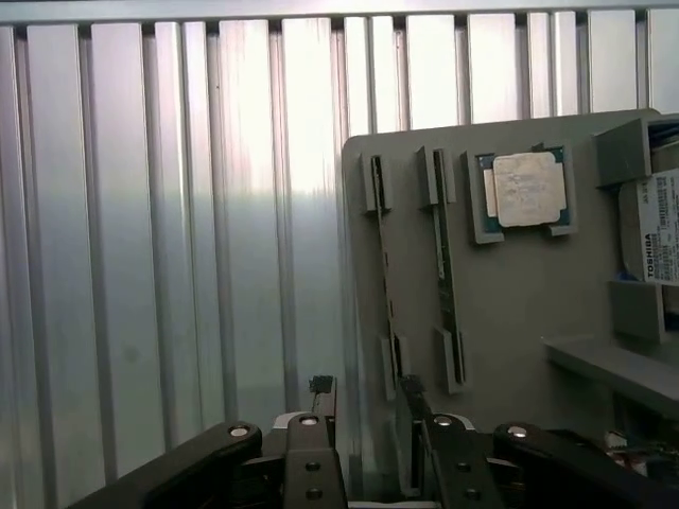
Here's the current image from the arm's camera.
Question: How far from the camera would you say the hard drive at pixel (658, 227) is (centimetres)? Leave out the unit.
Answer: 23.0

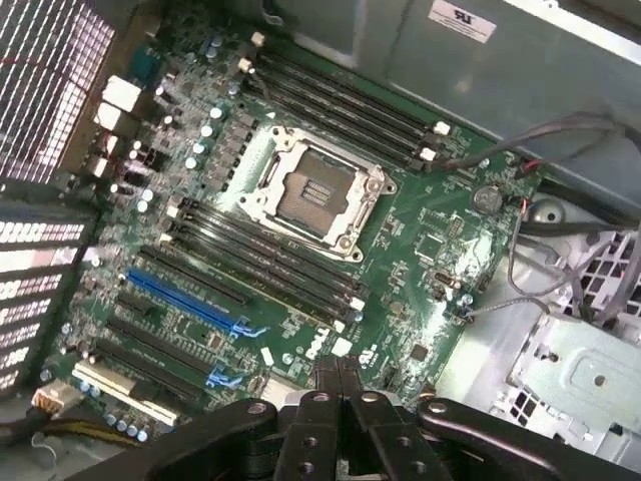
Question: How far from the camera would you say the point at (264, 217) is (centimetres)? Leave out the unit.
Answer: 29.6

